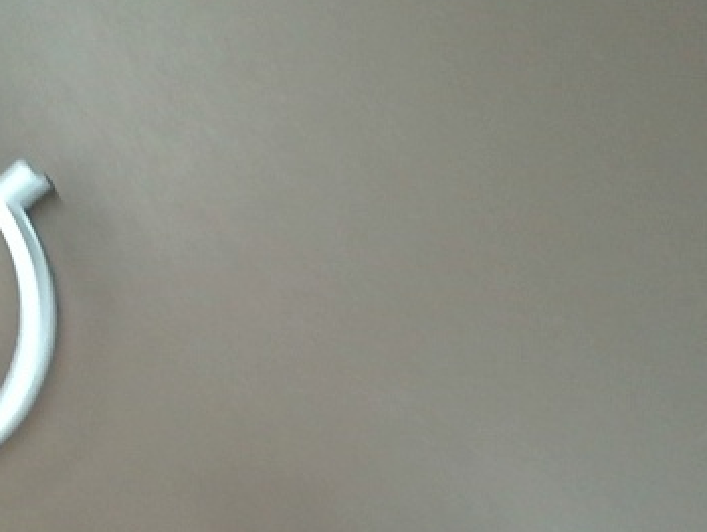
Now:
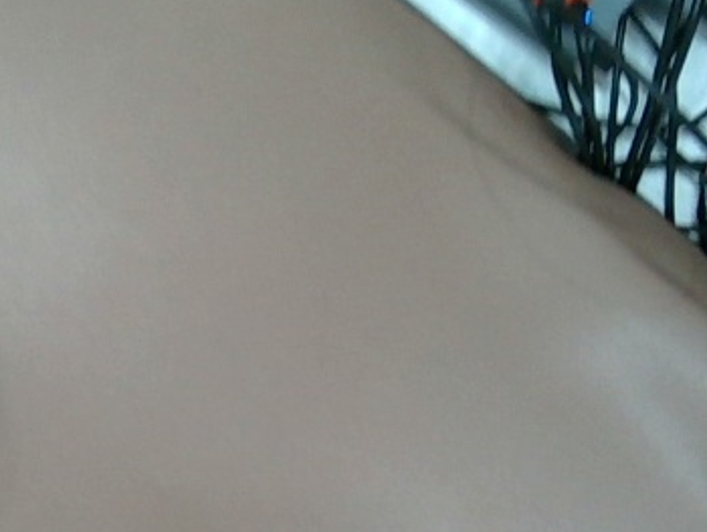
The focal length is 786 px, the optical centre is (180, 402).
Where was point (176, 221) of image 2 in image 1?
[382, 131]
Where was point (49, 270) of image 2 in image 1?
[203, 162]
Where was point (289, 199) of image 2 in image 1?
[540, 131]
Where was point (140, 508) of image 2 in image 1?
[250, 486]
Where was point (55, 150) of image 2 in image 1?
[244, 5]
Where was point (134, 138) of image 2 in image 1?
[351, 8]
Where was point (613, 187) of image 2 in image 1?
out of view
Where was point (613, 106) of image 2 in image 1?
out of view
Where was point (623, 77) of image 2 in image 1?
out of view
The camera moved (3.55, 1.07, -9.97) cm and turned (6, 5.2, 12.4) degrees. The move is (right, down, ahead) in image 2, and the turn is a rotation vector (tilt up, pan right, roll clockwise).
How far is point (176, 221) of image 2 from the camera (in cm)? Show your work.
Same point in image 1: (382, 131)
Lens distortion: small
Without the rotation = (382, 131) rotated by (-6, -5.2, -12.4) degrees = (252, 196)
Parallax in x = 252 - 176 = 76 px
Pixels from centre = 252 - 180 = 72 px
Depth = (focal length · move right - pixels from centre · move ahead) / parallax = (786 · 3.55 - 72 · (-9.97)) / 76 = (2790.3 - (-717.84)) / 76 = 3508.14 / 76 = 46.2 cm
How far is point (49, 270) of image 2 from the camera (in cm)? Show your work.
Same point in image 1: (203, 162)
Lens distortion: small
Without the rotation = (203, 162) rotated by (-6, -5.2, -12.4) degrees = (90, 256)
Parallax in x = 90 - 49 = 41 px
Pixels from centre = 90 - 180 = -90 px
Depth = (focal length · move right - pixels from centre · move ahead) / parallax = (786 · 3.55 - (-90) · (-9.97)) / 41 = (2790.3 - 897.3) / 41 = 1893 / 41 = 46.2 cm
